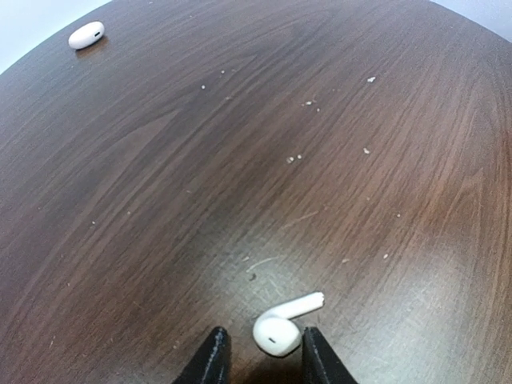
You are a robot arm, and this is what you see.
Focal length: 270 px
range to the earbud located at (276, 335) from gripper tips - 0.005 m
